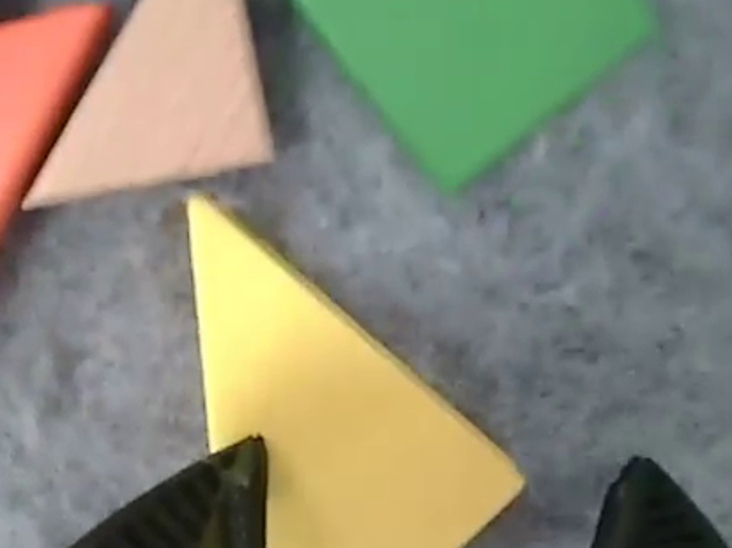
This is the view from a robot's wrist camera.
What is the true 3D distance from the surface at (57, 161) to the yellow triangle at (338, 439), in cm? 5.5 cm.
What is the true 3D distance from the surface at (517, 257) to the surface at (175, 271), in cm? 5.0 cm.
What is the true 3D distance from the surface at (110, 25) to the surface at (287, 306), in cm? 4.4 cm.
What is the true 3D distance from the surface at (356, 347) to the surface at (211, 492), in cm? 2.8 cm.
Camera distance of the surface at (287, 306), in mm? 114 mm.
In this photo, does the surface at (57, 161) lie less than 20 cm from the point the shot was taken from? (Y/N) Y.
